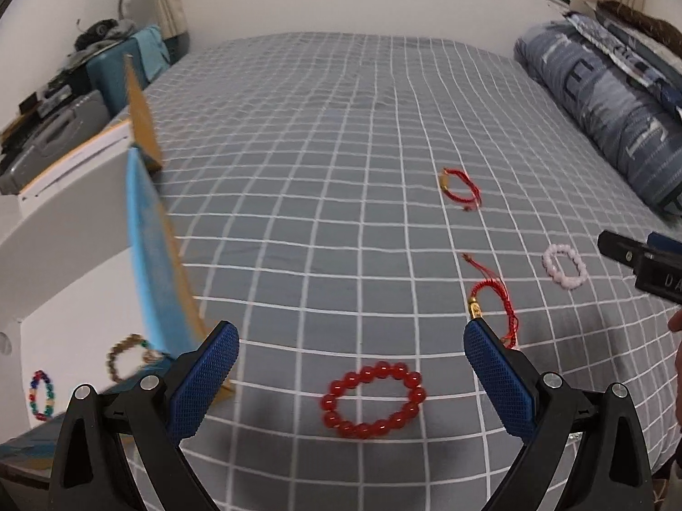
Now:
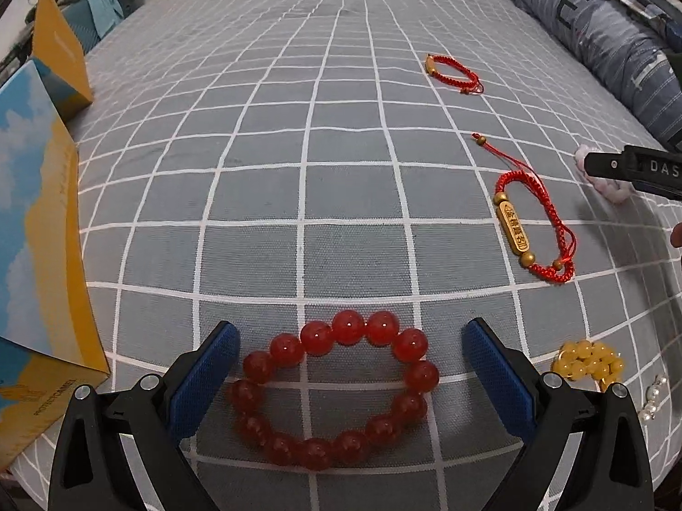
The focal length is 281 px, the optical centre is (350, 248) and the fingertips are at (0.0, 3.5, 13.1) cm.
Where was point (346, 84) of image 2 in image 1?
[383, 206]
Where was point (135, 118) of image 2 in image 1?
[224, 210]
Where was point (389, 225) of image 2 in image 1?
[406, 318]
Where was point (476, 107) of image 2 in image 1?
[472, 223]
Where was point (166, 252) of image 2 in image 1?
[278, 324]
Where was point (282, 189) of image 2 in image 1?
[348, 292]
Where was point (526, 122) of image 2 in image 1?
[509, 231]
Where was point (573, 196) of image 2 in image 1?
[530, 290]
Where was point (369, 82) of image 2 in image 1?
[399, 205]
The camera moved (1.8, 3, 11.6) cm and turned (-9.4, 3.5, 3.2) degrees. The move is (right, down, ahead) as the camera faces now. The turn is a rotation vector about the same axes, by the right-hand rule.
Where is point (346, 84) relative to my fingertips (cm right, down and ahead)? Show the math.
Same point in image 1: (383, 206)
Lens distortion: too large to triangulate
Depth by eye ≈ 20.0 cm
Right of the camera ≈ -0.4 cm
Down from the camera ≈ -13.3 cm
From the fingertips = (right, down, depth) - fingertips = (-0.4, -13.3, 20.0) - (0.0, 3.5, 13.1) = (-0.4, -16.8, 6.9) cm
Would the fingertips close on that exact spot? no
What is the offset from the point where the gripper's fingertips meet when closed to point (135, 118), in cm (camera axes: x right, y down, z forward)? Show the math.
Same point in image 1: (224, 210)
Lens distortion: too large to triangulate
Depth by eye ≈ 17.7 cm
Right of the camera ≈ -19.4 cm
Down from the camera ≈ -11.7 cm
From the fingertips = (right, down, depth) - fingertips = (-19.4, -11.7, 17.7) - (0.0, 3.5, 13.1) = (-19.4, -15.2, 4.6) cm
Would the fingertips close on that exact spot? no
